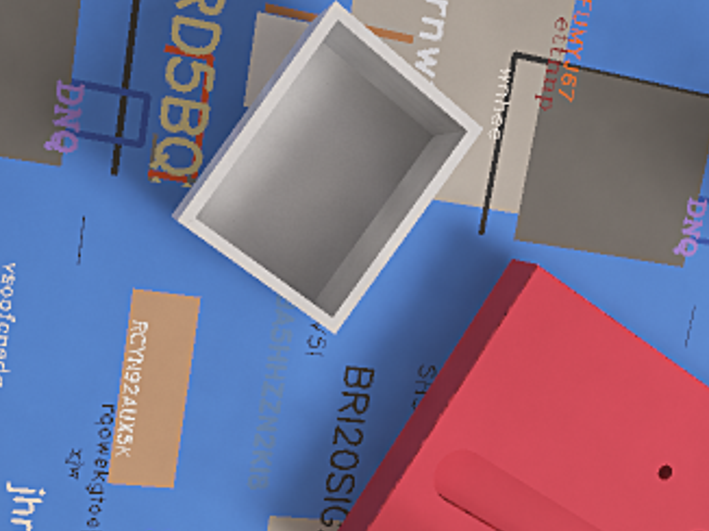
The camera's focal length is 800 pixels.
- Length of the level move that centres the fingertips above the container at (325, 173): 0.098 m
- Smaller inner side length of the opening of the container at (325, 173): 0.047 m
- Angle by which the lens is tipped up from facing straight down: 17 deg
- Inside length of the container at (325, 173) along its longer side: 0.065 m
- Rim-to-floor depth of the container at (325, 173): 0.026 m
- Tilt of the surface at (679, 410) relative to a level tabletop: 0 deg
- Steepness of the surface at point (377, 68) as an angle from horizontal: 89 deg
